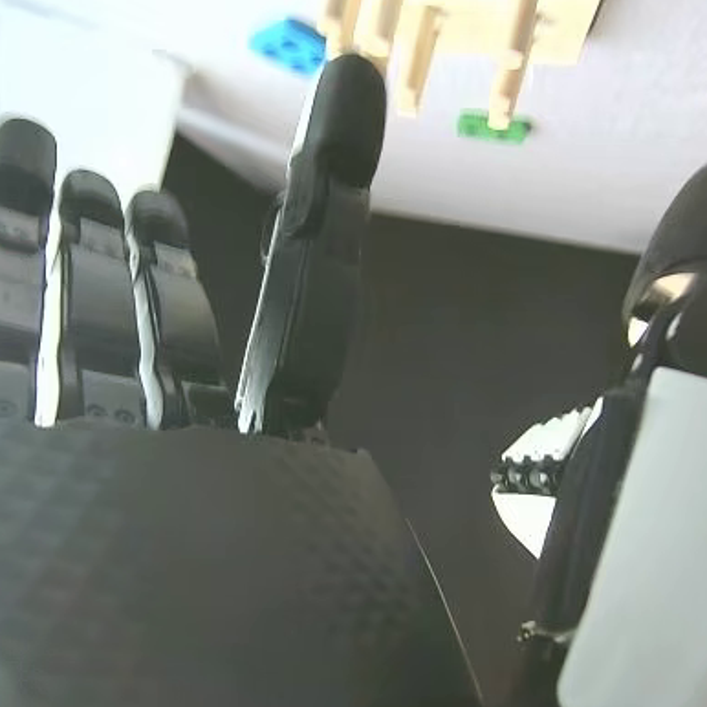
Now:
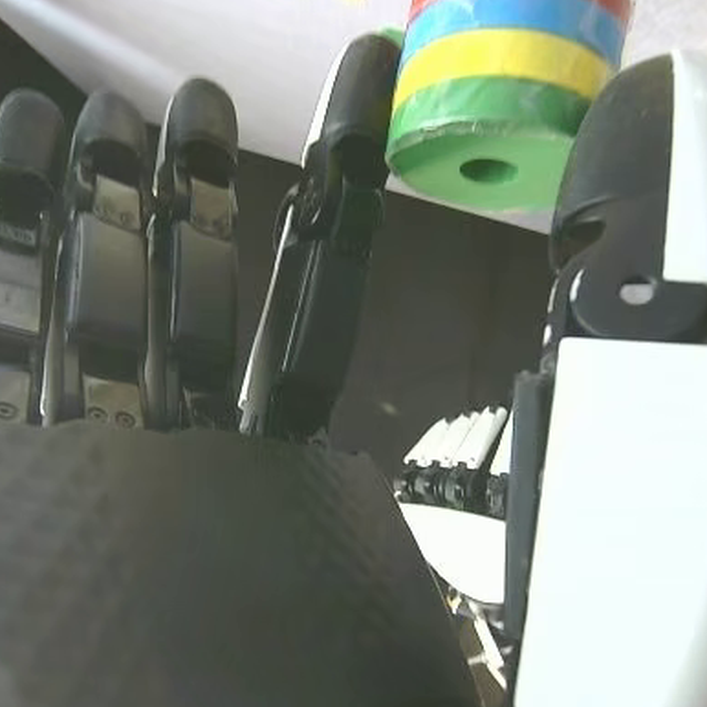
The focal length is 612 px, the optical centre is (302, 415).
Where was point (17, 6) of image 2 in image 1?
[201, 129]
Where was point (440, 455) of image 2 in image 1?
[531, 450]
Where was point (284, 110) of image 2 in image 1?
[403, 179]
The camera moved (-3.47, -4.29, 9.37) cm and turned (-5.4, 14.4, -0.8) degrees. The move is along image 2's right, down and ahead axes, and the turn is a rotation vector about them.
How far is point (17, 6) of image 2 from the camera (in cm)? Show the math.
Match in image 1: (201, 129)
Lens distortion: too large to triangulate
Depth by eye ≈ 43.8 cm
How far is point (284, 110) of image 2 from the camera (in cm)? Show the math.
Match in image 1: (403, 179)
Lens distortion: small
With the camera's turn undone = (403, 179) rotated by (5.4, -14.4, 0.8) degrees = (253, 113)
Shift in x = 253 - 284 = -31 px
Pixels from centre = 253 - 302 = -49 px
Depth = (focal length * move right - pixels from centre * move ahead) / shift = (612 * (-3.47) - (-49) * 9.37) / (-31) = (-2123.64 - (-459.13)) / (-31) = -1664.51 / (-31) = 53.7 cm
